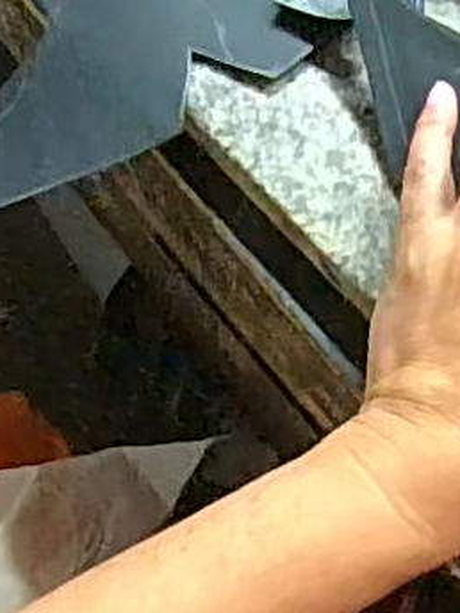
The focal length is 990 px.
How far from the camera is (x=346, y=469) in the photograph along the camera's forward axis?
0.982 ft

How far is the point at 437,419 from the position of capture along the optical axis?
0.970ft

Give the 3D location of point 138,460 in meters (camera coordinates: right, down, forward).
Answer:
(-0.056, 0.094, 0.605)

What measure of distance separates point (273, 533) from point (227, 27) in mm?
190

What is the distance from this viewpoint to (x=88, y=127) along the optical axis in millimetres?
366

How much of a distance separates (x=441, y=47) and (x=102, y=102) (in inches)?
4.88

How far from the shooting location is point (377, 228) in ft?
1.138

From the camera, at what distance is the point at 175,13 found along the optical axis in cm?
37.5

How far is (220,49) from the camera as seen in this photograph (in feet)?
1.215

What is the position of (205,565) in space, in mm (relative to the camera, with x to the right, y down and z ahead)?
(-7, 77, 296)

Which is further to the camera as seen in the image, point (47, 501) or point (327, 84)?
point (47, 501)

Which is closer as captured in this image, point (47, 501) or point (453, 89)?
point (453, 89)

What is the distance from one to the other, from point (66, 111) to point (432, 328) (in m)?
0.159

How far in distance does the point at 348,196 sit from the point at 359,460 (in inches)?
3.93

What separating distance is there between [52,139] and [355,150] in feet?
0.365

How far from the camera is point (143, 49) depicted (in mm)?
372

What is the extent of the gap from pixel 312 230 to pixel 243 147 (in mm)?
41

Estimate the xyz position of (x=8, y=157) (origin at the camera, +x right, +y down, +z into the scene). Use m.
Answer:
(-0.082, -0.055, 0.364)

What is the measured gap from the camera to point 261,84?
369 mm

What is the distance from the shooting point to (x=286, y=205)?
351 millimetres
